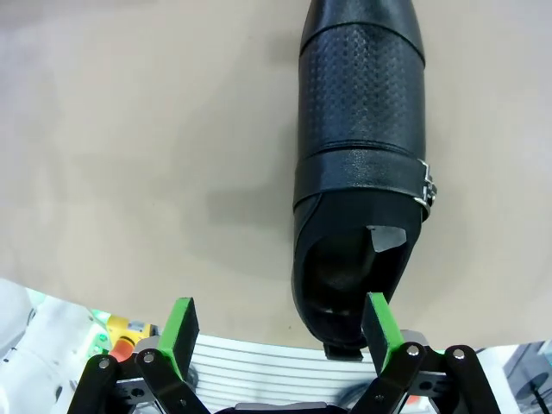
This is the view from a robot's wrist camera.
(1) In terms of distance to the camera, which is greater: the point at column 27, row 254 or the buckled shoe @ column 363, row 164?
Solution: the point at column 27, row 254
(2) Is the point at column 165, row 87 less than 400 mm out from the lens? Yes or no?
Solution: yes
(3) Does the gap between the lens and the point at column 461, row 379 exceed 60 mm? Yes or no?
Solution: yes
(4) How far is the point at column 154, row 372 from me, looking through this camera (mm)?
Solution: ~83 mm
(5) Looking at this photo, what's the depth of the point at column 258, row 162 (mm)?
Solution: ~237 mm
